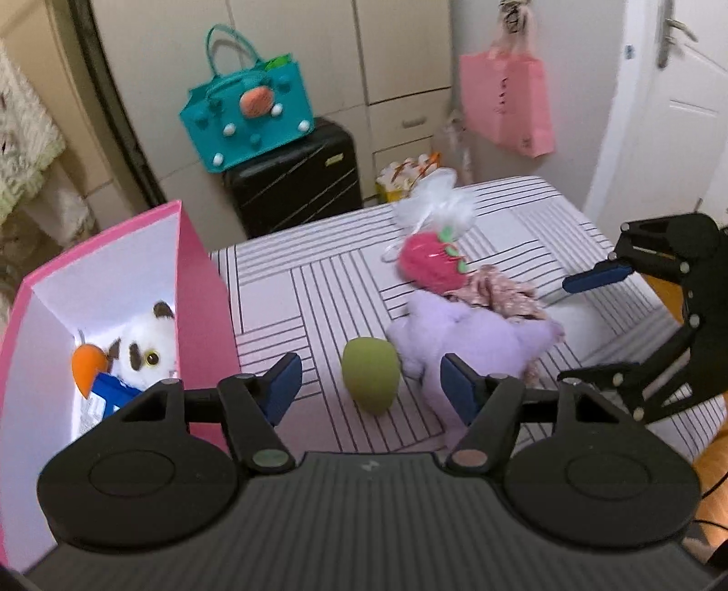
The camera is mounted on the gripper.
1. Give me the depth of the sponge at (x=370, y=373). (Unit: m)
The sponge at (x=370, y=373) lies at roughly 0.216 m from the camera.
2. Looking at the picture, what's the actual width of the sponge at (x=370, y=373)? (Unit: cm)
For the sponge at (x=370, y=373), the width is 4.0 cm.
